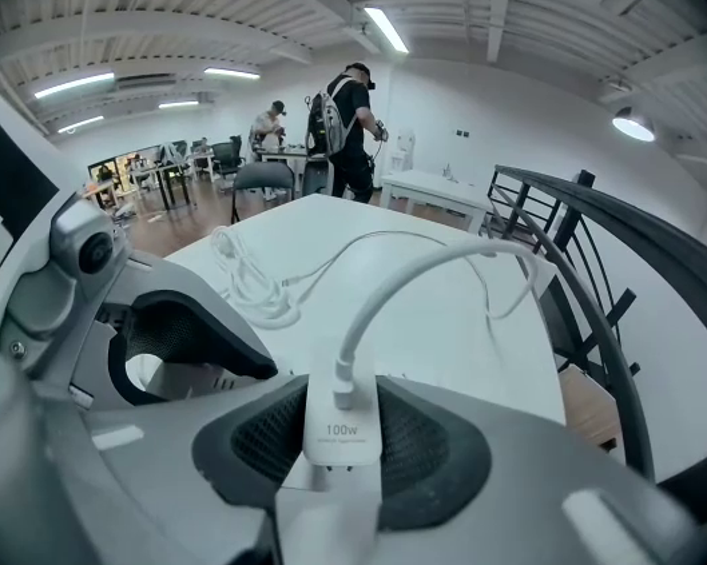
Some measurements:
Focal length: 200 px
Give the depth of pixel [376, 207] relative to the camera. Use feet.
1.8

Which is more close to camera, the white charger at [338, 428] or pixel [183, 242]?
white charger at [338, 428]

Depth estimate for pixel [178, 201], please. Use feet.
9.6

